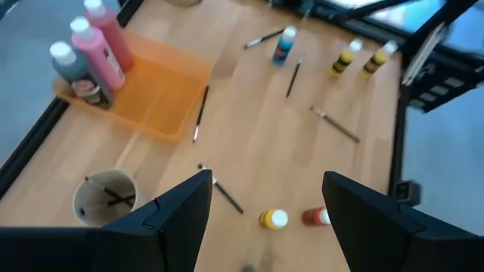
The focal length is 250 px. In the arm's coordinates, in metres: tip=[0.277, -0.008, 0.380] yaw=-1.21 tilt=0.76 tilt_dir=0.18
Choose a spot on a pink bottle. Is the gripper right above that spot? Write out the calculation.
Pink bottle: at (89, 42)
Spot straight below the gripper: (214, 227)
Error right in the image: about -0.230 m
Error up in the image: about 0.280 m
Image right, in the arm's axes = (cos(yaw), sin(yaw)) = (cos(-1.21), sin(-1.21)) = (0.353, -0.936)
Image up, in the arm's axes = (-sin(yaw), cos(yaw)) = (0.936, 0.353)
Move = error right * image right + error up * image up = -0.230 * (0.353, -0.936) + 0.280 * (0.936, 0.353) = (0.181, 0.314) m
New position = tip + move = (0.277, -0.008) + (0.181, 0.314) = (0.458, 0.306) m
Length of the move = sqrt(0.181^2 + 0.314^2) = 0.362 m
Lined up (within 0.02 m)? 0.362 >= 0.02, so no
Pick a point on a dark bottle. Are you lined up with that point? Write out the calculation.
Dark bottle: at (71, 65)
Spot straight below the gripper: (214, 227)
Error right in the image: about -0.246 m
Error up in the image: about 0.232 m
Image right, in the arm's axes = (cos(yaw), sin(yaw)) = (cos(-1.21), sin(-1.21)) = (0.353, -0.936)
Image up, in the arm's axes = (-sin(yaw), cos(yaw)) = (0.936, 0.353)
Move = error right * image right + error up * image up = -0.246 * (0.353, -0.936) + 0.232 * (0.936, 0.353) = (0.130, 0.312) m
New position = tip + move = (0.277, -0.008) + (0.130, 0.312) = (0.407, 0.304) m
Length of the move = sqrt(0.130^2 + 0.312^2) = 0.338 m
Lined up (within 0.02 m)? 0.338 >= 0.02, so no
